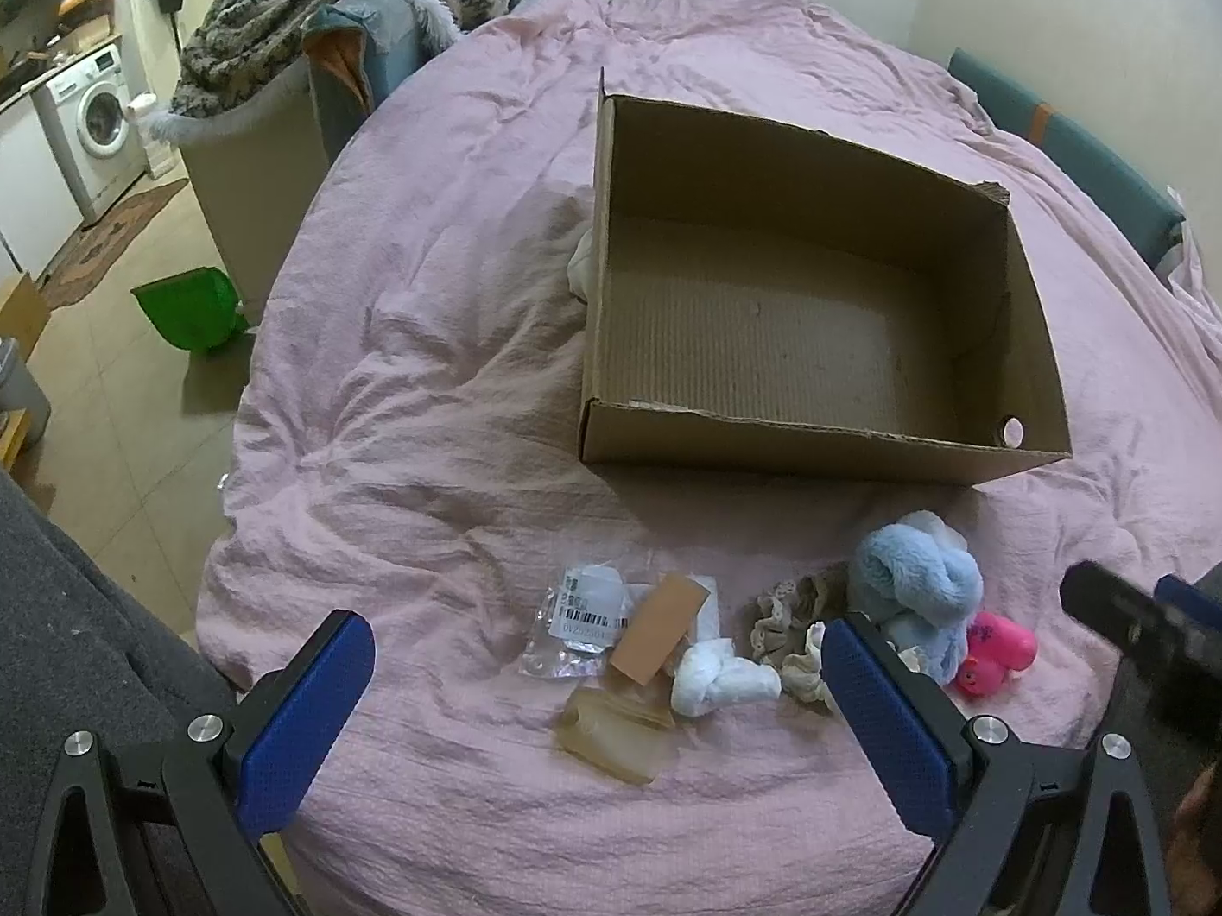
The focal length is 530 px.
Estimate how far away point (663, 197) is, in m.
0.32
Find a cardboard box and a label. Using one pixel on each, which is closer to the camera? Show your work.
Cardboard box: pixel (804, 300), depth ≈ 33.5 cm
Label: pixel (588, 604), depth ≈ 22.5 cm
Depths: 22.5 < 33.5
Answer: label
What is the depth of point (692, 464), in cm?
27.1
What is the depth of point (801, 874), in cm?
15.7
